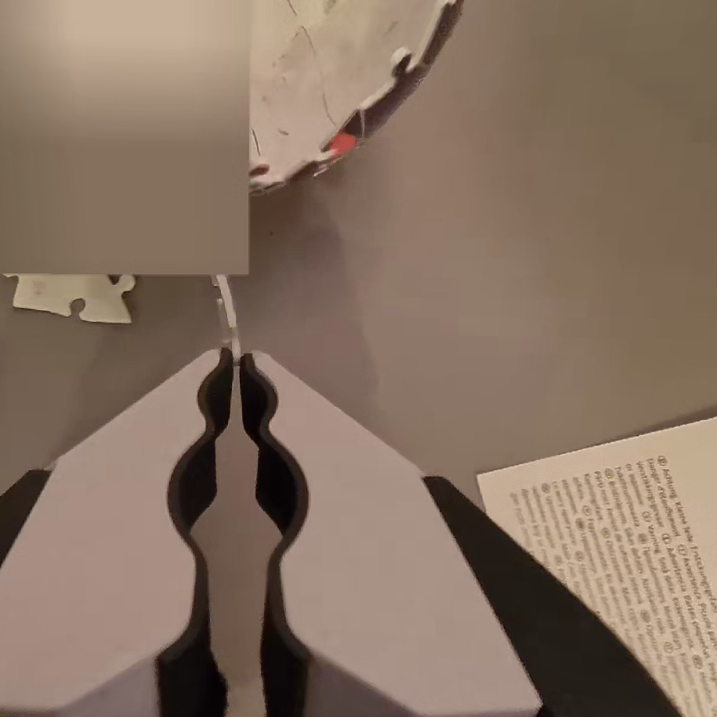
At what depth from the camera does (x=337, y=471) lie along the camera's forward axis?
0.316 feet

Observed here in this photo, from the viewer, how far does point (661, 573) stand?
0.200 meters

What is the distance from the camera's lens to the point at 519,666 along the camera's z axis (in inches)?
2.76

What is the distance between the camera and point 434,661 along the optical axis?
69 mm

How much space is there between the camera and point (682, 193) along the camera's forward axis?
230mm

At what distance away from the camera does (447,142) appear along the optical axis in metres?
0.226

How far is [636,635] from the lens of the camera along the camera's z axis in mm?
196

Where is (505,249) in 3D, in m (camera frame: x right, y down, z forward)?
(0.043, -0.033, 0.219)

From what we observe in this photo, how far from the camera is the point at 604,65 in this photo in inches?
9.35

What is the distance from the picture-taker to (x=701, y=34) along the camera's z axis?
0.243 metres

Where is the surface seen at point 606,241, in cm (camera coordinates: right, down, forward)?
(7.4, -3.4, 22.3)

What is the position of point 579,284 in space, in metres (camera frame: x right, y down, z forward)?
(0.065, -0.021, 0.219)
